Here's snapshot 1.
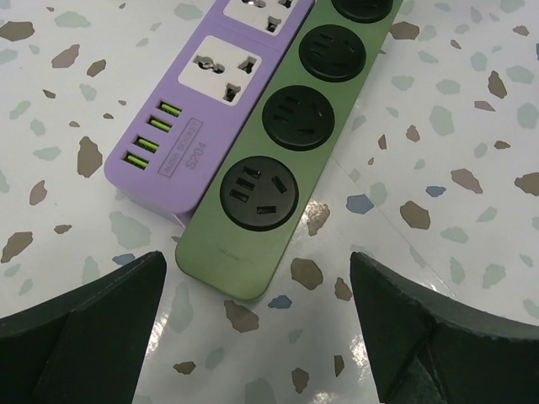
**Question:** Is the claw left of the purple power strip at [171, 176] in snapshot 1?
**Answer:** No.

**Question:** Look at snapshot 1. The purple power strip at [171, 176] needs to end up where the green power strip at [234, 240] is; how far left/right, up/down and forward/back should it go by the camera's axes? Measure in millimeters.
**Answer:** Right by 30 millimetres; down by 29 millimetres; back by 5 millimetres.

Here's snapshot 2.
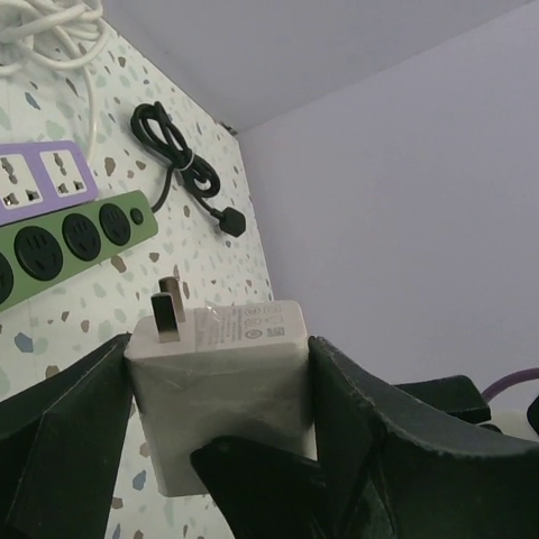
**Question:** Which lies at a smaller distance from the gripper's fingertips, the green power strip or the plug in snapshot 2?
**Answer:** The plug.

